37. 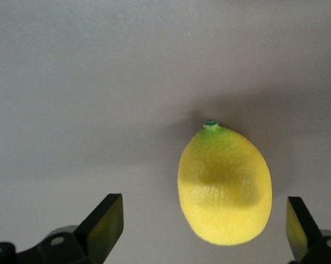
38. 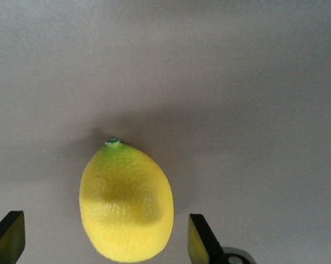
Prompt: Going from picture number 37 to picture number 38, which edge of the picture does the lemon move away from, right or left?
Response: Right.

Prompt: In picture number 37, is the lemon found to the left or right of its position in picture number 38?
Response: Right.

